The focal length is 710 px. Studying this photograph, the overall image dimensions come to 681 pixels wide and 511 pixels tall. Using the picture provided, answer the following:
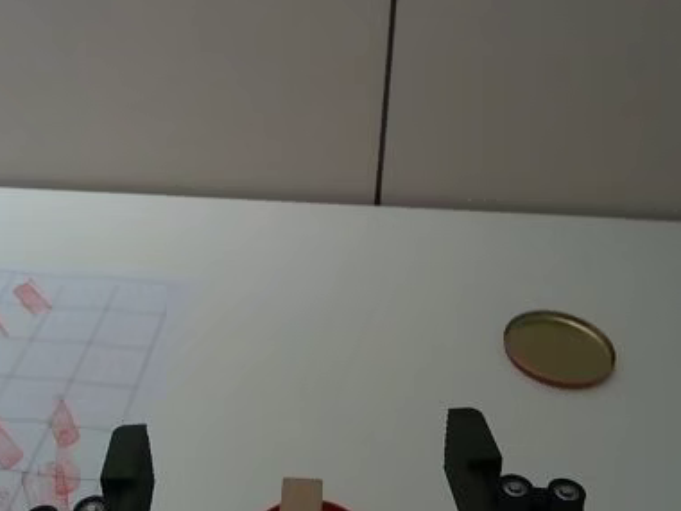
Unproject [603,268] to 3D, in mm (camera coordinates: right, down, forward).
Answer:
(188, 9, 524)

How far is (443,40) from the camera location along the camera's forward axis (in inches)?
19.69

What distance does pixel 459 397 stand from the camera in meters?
0.420

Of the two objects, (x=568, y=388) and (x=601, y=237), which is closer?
(x=568, y=388)

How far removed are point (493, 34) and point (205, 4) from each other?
20.1 cm

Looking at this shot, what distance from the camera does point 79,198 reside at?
556 millimetres

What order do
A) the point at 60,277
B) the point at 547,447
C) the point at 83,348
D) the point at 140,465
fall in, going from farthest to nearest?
the point at 60,277, the point at 83,348, the point at 547,447, the point at 140,465

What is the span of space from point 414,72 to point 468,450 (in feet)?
1.296

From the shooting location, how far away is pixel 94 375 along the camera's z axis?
1.351 ft

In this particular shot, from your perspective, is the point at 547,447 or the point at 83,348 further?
the point at 83,348

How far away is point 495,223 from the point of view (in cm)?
56.0

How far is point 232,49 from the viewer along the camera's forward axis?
50.5cm

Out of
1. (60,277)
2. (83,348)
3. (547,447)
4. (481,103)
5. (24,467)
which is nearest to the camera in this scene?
(24,467)

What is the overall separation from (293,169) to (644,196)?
0.275m

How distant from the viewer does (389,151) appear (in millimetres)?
551

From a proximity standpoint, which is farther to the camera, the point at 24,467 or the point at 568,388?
the point at 568,388

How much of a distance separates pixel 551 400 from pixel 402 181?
0.216 meters

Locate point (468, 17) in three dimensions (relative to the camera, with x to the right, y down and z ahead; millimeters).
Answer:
(87, -163, 491)

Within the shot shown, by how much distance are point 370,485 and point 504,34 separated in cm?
31.6

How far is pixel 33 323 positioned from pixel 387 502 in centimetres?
25.1

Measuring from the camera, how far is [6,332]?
43.4 cm

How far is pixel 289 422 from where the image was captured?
397 mm

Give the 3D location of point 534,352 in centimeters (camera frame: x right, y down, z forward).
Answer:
(12.0, 6.0, 45.0)
